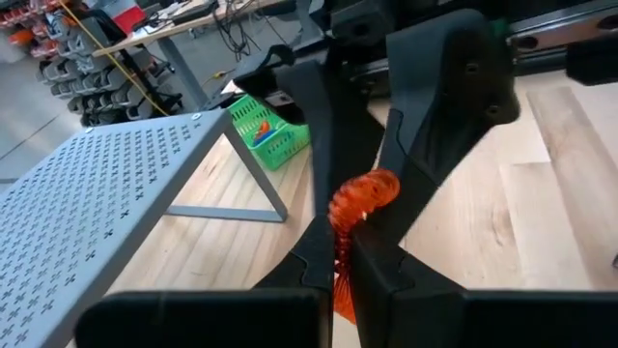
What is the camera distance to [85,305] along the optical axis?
17.3 cm

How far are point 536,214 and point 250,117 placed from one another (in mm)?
423

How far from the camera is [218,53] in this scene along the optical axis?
3522mm

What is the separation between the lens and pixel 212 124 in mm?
266

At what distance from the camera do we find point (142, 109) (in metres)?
2.628

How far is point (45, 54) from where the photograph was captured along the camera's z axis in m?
2.552

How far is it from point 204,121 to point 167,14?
2462 mm

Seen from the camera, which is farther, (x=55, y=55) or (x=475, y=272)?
(x=55, y=55)

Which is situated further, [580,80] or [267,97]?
[267,97]

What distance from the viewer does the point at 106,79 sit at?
2.436m

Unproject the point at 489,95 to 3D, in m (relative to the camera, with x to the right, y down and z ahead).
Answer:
(0.065, -0.030, 0.113)

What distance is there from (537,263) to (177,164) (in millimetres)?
295

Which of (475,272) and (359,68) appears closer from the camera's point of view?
(359,68)

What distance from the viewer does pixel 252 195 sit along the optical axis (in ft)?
1.403

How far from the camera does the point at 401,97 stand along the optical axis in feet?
0.359

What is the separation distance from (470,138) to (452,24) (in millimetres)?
47

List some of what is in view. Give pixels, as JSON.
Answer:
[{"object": "orange coiled band", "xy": [362, 197]}]

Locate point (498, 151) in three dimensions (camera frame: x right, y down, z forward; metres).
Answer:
(0.205, -0.028, 0.340)
